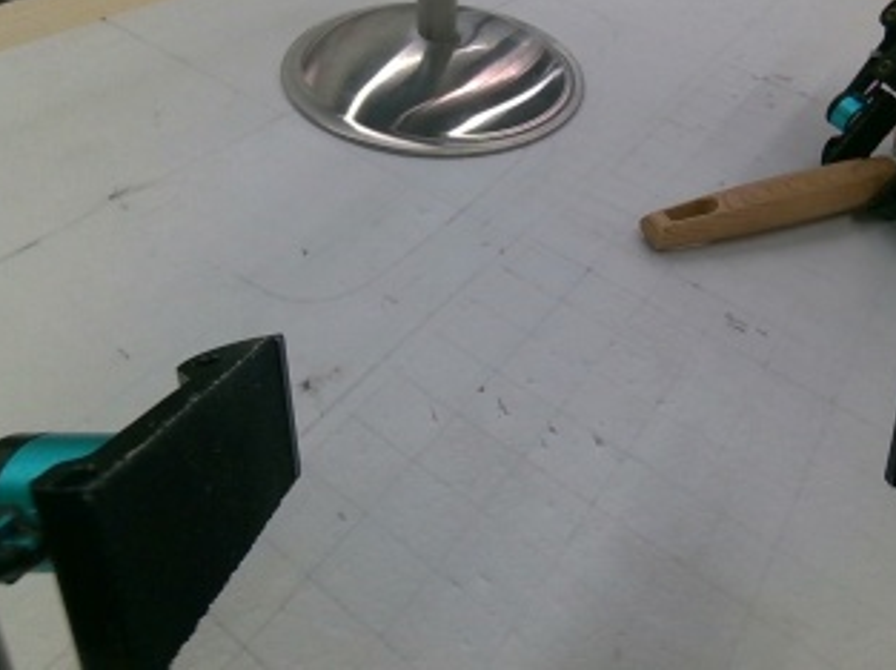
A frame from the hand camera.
Width across the handle at column 805, row 196, please. Report lengths in mm. Format: JSON
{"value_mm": 19}
how far away is the handle at column 805, row 196 from the camera in this shot
Report lengths in mm. Format: JSON
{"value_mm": 255}
